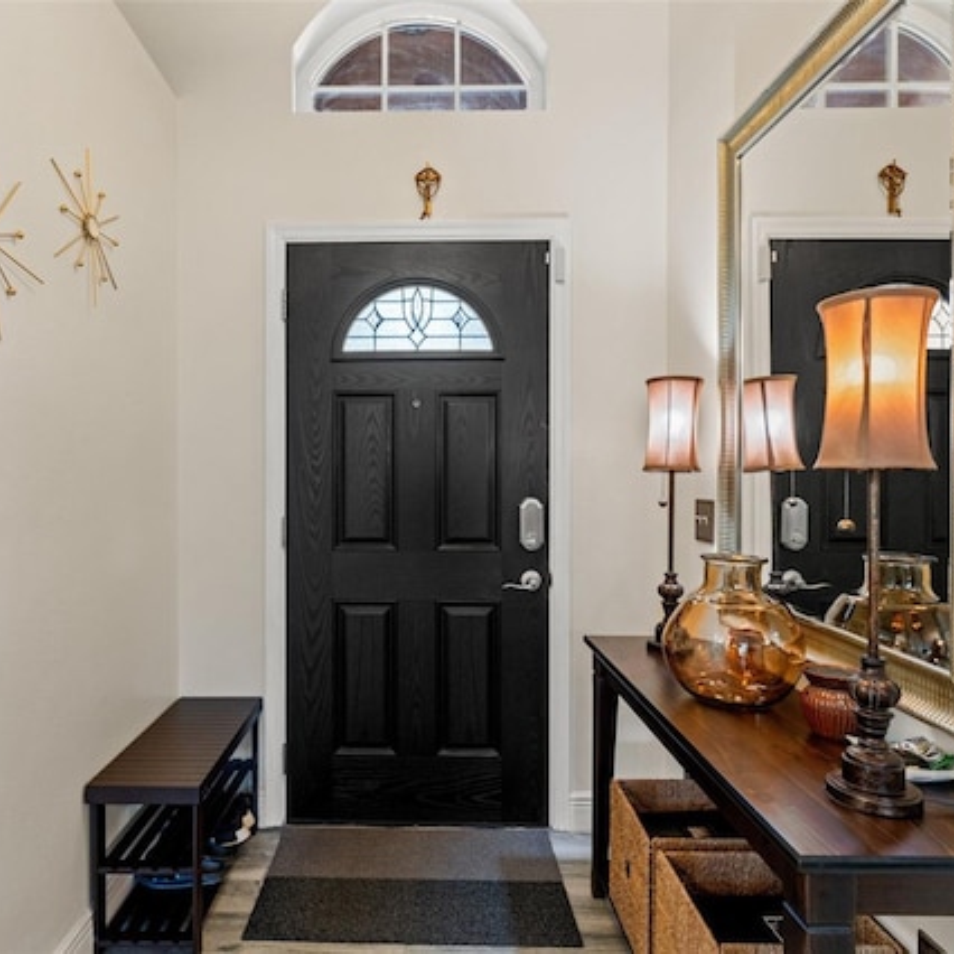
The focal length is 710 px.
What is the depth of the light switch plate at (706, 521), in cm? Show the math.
Endpoints: (705, 498), (704, 544)
True span ~ 14.3 cm
Span in the image = sqrt((705 - 704)**2 + (544 - 498)**2) = 46 px
Distance from the camera = focal length * true span / span in the image = 710 * 14.3 / 46 = 220.7 cm
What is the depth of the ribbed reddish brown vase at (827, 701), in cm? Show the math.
Endpoints: (827, 663), (827, 740)
True span ~ 14.3 cm
Span in the image = 740 - 663 = 77 px
Distance from the camera = focal length * true span / span in the image = 710 * 14.3 / 77 = 131.9 cm
